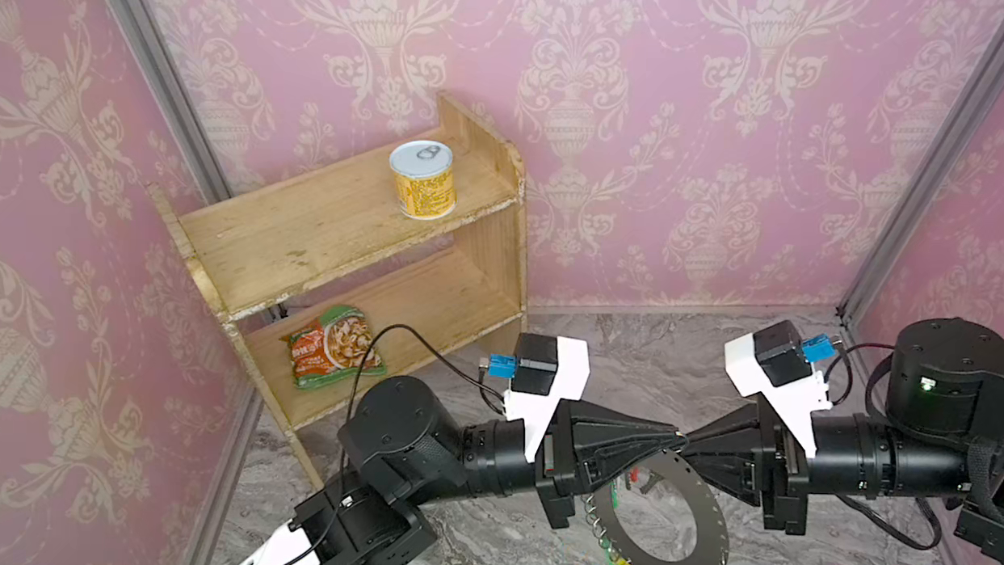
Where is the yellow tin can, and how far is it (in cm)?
(424, 173), 70.4 cm
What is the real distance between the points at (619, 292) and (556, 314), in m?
0.14
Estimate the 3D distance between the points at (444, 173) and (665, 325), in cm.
64.8
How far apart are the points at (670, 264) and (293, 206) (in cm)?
71.5
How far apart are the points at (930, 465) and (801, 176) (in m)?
0.77
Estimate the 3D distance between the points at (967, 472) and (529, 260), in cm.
87.7
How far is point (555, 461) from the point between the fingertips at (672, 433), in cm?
9.6
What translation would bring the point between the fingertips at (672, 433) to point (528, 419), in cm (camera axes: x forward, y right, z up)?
0.2, -10.7, 1.1
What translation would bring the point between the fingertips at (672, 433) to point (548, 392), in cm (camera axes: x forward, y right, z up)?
-5.8, -9.4, 3.3
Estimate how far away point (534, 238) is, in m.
1.14
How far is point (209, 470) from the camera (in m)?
1.04
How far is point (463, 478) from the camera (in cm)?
44.6
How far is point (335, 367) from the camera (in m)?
0.86
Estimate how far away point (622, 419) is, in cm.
44.1
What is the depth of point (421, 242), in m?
0.73
